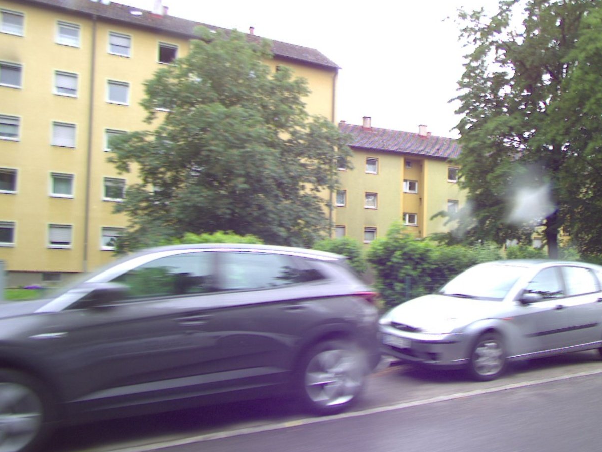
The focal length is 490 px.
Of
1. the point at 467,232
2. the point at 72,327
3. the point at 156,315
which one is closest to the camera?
the point at 72,327

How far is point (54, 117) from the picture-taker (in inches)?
1176

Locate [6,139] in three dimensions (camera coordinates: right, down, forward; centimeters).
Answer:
(-1562, -438, 2902)

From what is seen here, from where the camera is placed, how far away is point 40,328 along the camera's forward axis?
379 centimetres

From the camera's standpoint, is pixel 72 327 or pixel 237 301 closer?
pixel 72 327

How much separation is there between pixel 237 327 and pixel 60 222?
28421mm

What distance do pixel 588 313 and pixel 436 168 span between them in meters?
36.6

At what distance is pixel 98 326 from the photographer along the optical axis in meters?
3.92

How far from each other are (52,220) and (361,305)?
1121 inches

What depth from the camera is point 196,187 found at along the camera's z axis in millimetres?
18210

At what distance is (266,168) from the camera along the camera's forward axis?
55.1 feet

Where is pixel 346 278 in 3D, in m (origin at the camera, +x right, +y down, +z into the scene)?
(0.46, 0.51, 4.94)

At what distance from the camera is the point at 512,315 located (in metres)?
6.02

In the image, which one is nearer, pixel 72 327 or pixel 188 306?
pixel 72 327

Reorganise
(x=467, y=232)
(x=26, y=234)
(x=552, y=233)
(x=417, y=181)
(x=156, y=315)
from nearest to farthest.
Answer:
(x=156, y=315) → (x=467, y=232) → (x=552, y=233) → (x=26, y=234) → (x=417, y=181)

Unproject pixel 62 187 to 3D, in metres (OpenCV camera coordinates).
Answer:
(-13.41, -2.05, 30.23)

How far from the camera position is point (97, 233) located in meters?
30.1

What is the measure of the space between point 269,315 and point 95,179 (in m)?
28.4

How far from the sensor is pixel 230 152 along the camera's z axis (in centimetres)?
1723

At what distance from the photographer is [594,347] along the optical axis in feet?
22.7

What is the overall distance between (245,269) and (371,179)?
116ft

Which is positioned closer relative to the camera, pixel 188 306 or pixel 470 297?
pixel 188 306

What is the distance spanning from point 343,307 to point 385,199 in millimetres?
36561
